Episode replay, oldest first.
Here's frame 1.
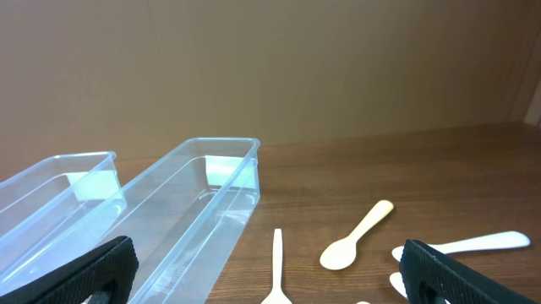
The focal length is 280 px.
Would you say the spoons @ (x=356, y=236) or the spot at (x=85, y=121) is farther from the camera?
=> the spot at (x=85, y=121)
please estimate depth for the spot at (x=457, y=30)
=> 0.524 m
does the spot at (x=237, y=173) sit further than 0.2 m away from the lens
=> yes
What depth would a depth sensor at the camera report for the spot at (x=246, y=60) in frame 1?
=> 0.545 m
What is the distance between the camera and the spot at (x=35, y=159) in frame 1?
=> 0.644 m
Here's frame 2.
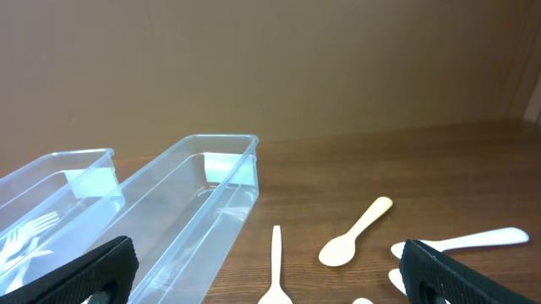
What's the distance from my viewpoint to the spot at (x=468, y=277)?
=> 0.066 m
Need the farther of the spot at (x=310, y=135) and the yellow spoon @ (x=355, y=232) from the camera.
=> the spot at (x=310, y=135)
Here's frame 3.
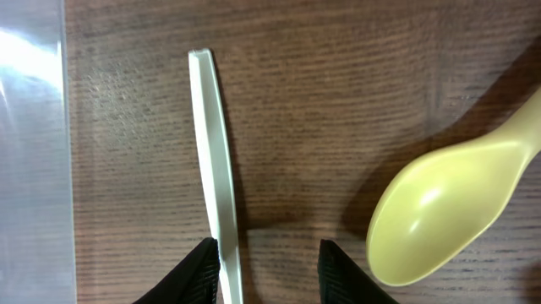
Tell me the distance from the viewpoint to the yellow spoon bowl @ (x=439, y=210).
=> 0.090 m
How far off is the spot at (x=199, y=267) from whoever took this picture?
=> 0.071 m
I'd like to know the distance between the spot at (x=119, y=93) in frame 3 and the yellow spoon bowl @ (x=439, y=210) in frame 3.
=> 0.119 m
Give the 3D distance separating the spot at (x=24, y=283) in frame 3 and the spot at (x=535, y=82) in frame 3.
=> 0.216 m
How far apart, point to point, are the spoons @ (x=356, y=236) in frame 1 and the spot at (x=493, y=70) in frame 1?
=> 0.500 m
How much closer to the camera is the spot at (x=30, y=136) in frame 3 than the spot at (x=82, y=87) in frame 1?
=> 0.458 m
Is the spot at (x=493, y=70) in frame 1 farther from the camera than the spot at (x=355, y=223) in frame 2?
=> yes
